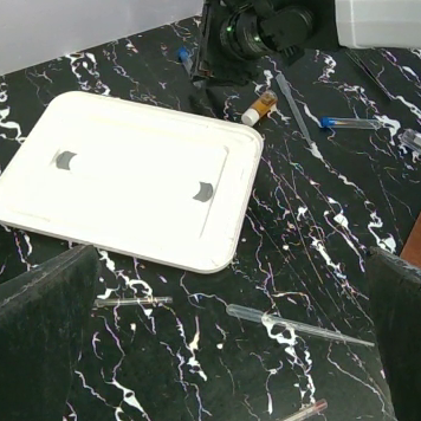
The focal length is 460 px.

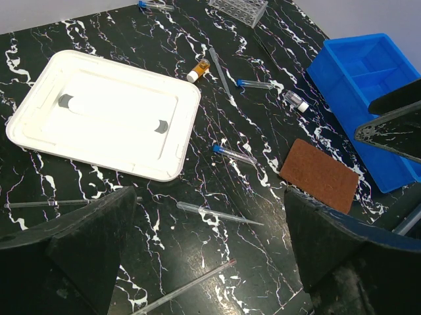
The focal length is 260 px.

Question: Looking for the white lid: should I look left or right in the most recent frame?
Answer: Left

